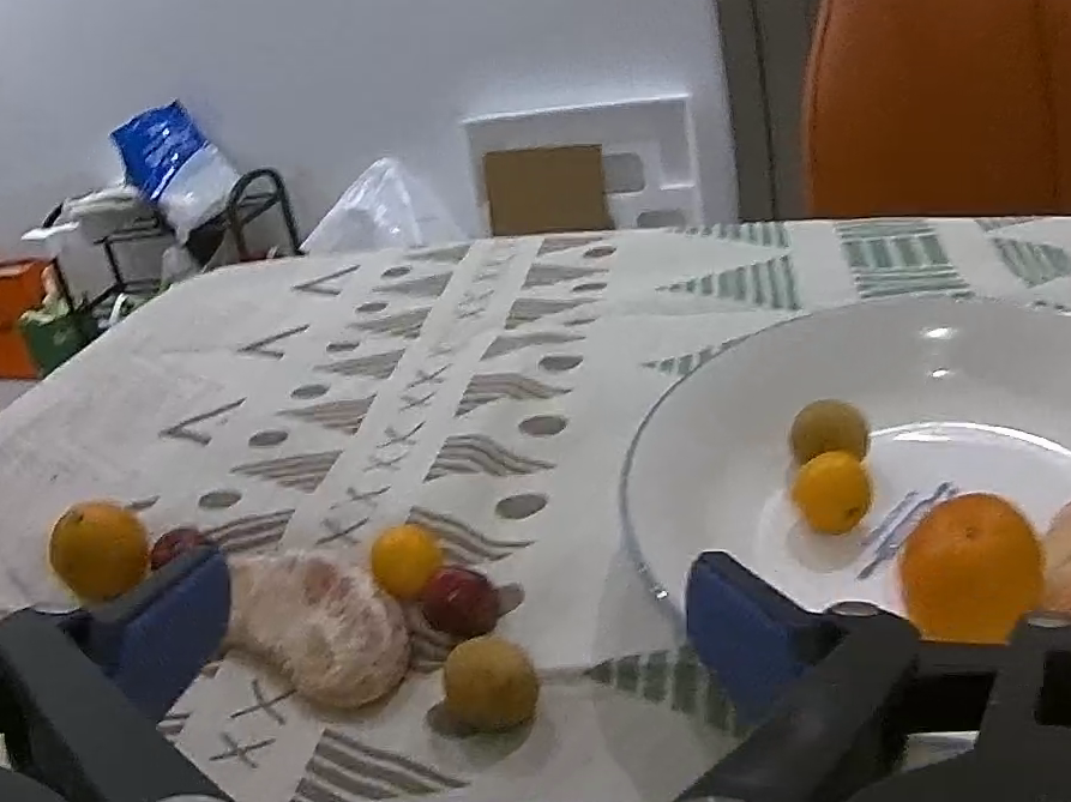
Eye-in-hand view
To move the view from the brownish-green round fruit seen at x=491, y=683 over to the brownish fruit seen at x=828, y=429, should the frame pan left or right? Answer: Right.
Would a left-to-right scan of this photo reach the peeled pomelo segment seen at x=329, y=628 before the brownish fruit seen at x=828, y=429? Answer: Yes.
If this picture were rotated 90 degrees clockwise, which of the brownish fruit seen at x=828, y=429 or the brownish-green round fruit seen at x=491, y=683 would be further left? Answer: The brownish-green round fruit.
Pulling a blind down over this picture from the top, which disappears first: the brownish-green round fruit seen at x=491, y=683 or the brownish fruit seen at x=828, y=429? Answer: The brownish fruit.
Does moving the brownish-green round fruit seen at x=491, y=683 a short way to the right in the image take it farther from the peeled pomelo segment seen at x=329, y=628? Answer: Yes.
